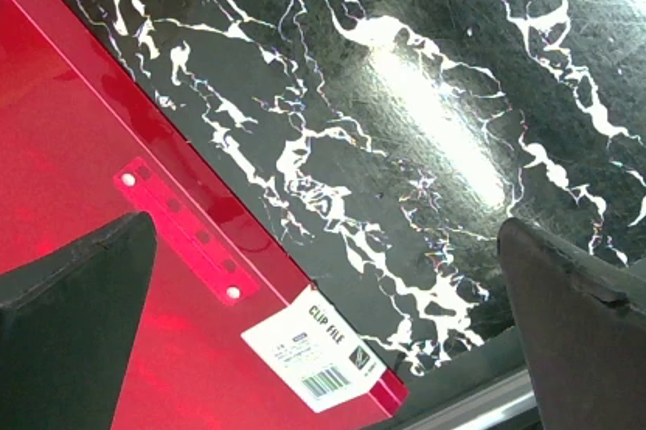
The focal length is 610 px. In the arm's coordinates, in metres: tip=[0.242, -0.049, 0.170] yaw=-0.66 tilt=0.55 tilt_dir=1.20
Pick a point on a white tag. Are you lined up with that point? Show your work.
White tag: at (306, 342)
Going straight down, the gripper lands at: (387, 85)
Error right in the image ≈ -0.040 m
Error up in the image ≈ -0.150 m
Image right, in the arm's axes = (cos(yaw), sin(yaw)) = (cos(-0.66), sin(-0.66)) = (0.790, -0.613)
Image up, in the arm's axes = (-sin(yaw), cos(yaw)) = (0.613, 0.790)
Move = error right * image right + error up * image up = -0.040 * (0.790, -0.613) + (-0.150) * (0.613, 0.790) = (-0.124, -0.094) m
New position = tip + move = (0.242, -0.049) + (-0.124, -0.094) = (0.118, -0.143) m
Length of the move = sqrt((-0.124)^2 + (-0.094)^2) = 0.156 m
Lined up (within 0.02 m)? 0.156 >= 0.02, so no
